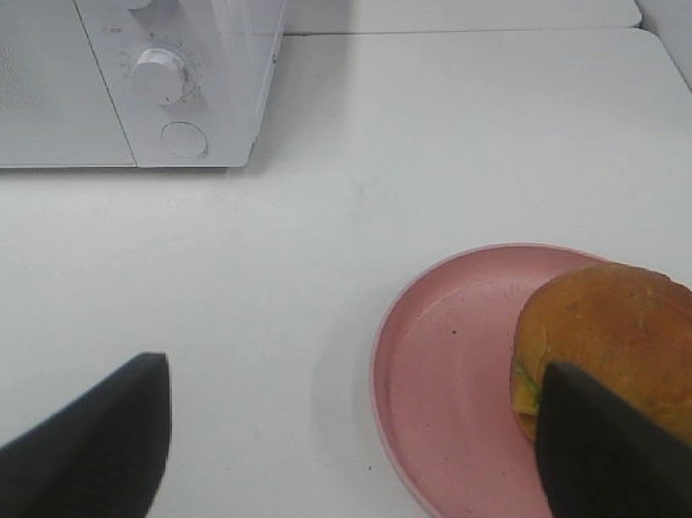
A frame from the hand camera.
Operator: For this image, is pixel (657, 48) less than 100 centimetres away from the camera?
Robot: Yes.
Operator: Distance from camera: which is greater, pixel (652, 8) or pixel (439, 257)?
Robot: Pixel (652, 8).
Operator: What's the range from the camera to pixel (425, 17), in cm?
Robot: About 70.4 centimetres.
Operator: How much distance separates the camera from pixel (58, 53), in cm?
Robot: About 46.3 centimetres.
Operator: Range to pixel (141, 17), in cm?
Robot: About 43.7 centimetres.
